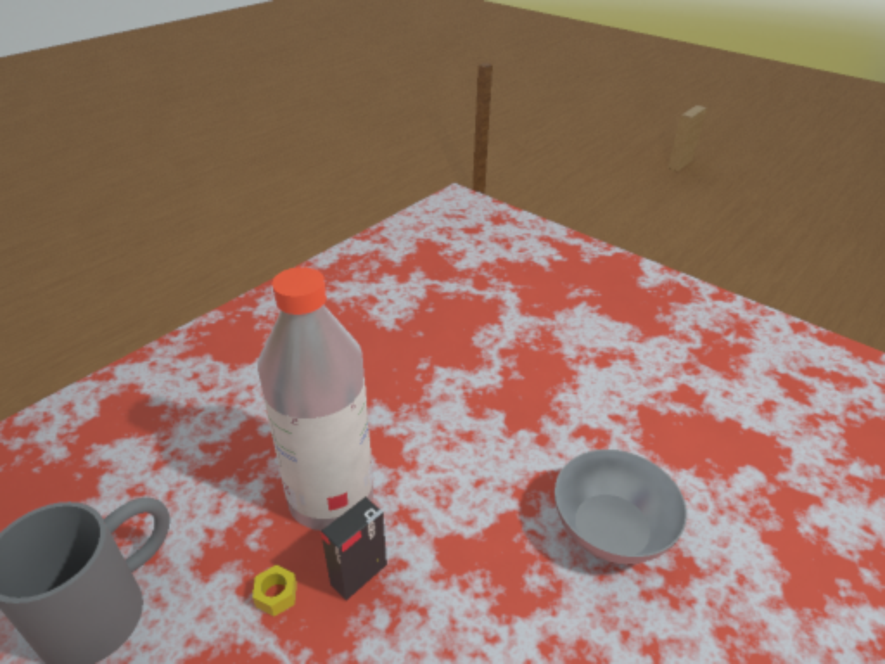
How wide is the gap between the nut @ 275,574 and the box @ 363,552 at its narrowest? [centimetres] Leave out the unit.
2.3
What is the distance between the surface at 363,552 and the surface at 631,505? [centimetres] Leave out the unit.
20.6
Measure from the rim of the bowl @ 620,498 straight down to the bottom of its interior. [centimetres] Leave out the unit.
3.1
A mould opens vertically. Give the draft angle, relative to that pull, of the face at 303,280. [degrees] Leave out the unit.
90
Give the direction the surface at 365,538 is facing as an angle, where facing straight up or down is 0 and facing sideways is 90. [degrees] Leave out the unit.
89
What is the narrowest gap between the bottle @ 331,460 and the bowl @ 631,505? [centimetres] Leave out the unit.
13.6
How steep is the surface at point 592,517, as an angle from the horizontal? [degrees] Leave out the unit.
0
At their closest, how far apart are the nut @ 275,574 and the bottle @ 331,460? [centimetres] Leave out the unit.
4.1
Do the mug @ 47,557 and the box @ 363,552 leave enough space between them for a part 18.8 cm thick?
no
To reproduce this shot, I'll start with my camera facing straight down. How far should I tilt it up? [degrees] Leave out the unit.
51
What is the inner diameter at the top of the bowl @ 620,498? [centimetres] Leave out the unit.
8.9
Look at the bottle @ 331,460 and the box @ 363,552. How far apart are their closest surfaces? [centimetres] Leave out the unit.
2.7
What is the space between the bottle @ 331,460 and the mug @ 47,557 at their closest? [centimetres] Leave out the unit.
7.7
